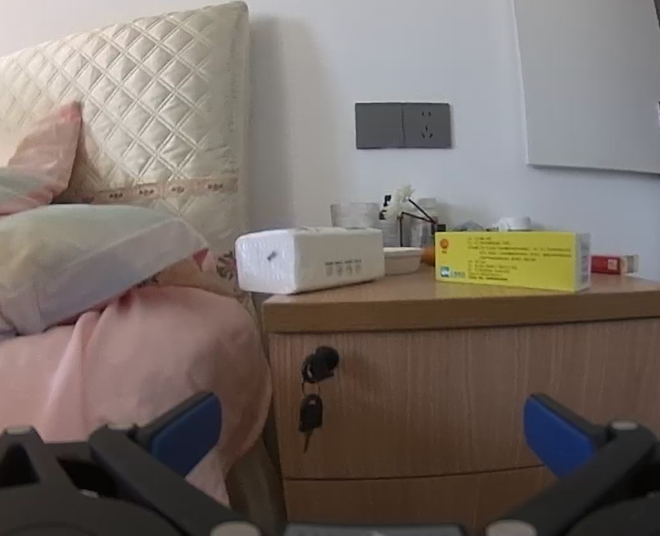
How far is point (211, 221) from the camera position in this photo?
706mm

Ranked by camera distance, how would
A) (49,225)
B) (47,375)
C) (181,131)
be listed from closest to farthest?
(47,375)
(49,225)
(181,131)

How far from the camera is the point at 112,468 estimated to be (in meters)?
0.076

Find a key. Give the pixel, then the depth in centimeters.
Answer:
(312, 417), 37.1 centimeters

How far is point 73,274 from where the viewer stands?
1.300 ft

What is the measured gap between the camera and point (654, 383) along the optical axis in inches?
14.62

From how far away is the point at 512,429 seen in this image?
0.389m

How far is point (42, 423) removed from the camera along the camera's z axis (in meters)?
0.219

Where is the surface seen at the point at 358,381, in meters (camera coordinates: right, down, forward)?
(0.024, 0.098, 0.396)

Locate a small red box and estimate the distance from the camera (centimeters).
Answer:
(612,264), 49.5 centimeters

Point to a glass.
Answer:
[352,215]

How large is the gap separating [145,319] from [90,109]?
18.83 inches

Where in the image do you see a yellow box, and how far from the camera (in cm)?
(510, 261), 42.0 cm

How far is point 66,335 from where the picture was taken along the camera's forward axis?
0.334 meters

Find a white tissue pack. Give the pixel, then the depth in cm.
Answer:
(312, 259), 43.6 cm

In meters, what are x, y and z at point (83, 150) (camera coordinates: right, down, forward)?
(-0.422, -0.201, 0.700)

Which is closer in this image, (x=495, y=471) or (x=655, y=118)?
(x=495, y=471)

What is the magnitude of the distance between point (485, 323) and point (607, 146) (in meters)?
0.633

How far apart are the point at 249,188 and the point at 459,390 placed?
54.2 cm

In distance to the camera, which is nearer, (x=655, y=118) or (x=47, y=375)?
(x=47, y=375)

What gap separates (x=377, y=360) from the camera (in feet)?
1.290

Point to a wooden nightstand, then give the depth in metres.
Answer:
(468, 304), 0.374 metres

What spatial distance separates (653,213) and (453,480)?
750 millimetres
